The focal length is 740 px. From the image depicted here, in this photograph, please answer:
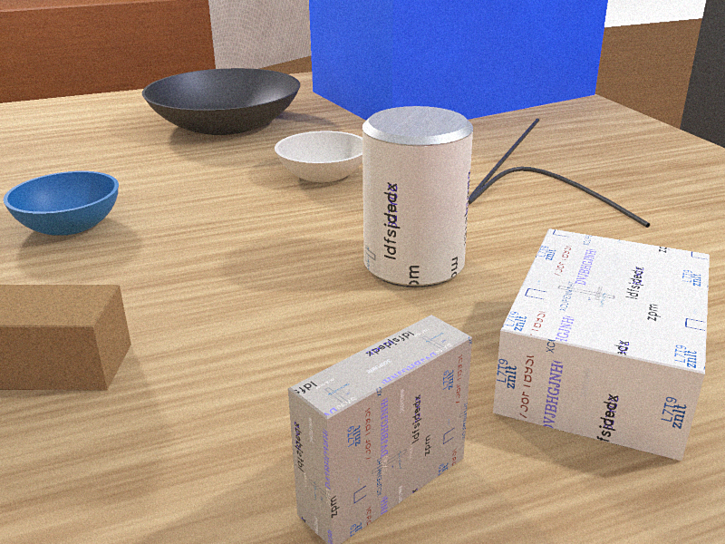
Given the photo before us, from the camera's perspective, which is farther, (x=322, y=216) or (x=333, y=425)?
(x=322, y=216)

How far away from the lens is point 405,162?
46.9cm

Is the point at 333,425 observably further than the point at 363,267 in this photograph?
No

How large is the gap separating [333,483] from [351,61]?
639 millimetres

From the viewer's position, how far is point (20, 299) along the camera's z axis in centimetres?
42.3

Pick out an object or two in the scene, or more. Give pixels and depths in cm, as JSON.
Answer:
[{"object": "box", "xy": [379, 426], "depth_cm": 31.0}, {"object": "bowl", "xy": [62, 198], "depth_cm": 63.4}]

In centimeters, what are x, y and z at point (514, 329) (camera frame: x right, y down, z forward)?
(7.6, 2.9, 37.1)

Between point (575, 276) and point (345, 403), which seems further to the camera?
point (575, 276)

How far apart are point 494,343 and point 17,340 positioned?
0.904 feet

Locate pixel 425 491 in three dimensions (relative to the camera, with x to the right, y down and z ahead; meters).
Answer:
(0.030, 0.104, 0.350)

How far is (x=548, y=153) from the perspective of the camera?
75.0 cm

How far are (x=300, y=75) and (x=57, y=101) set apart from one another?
322mm

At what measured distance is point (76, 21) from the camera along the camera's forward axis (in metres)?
1.815

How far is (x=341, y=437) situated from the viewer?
0.295m

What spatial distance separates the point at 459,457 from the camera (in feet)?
1.197

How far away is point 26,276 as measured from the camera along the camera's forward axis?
0.537m

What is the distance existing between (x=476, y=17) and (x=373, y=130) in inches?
15.21

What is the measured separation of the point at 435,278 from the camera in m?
0.511
